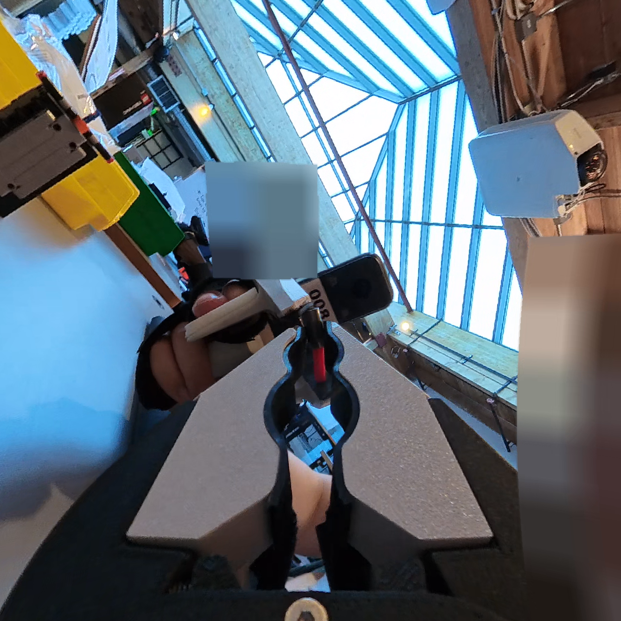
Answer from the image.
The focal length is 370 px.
Query: How much more remote from the camera is point 491,118 than point 218,386?
(1) 255.8 cm (2) 547.6 cm
Result: (1) 255.8 cm
Query: Point 159,243 is how far from the camera?
(1) 93.3 cm (2) 145.9 cm (3) 228.2 cm
Result: (1) 93.3 cm
Query: How far off is point 115,444 from whoever took this picture?
(1) 40.7 cm (2) 15.1 cm (3) 24.8 cm
Result: (3) 24.8 cm
